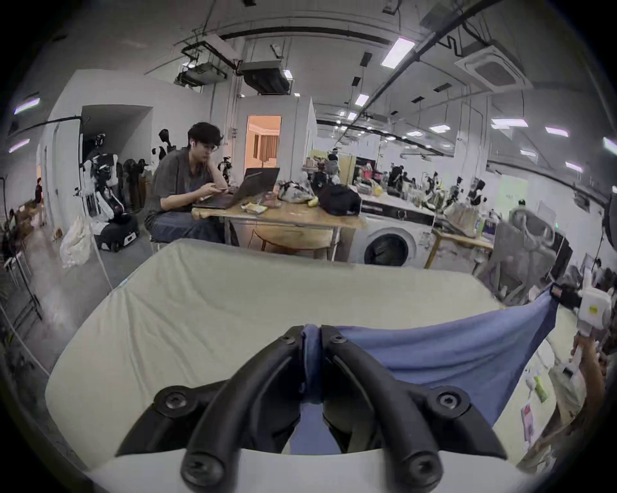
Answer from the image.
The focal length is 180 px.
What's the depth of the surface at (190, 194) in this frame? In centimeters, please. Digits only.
93.9
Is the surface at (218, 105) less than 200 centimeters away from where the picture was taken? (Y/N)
N.
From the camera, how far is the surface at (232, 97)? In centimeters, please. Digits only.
394.1
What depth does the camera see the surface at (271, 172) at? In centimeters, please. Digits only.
122.4
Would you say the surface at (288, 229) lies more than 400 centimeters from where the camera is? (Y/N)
N.
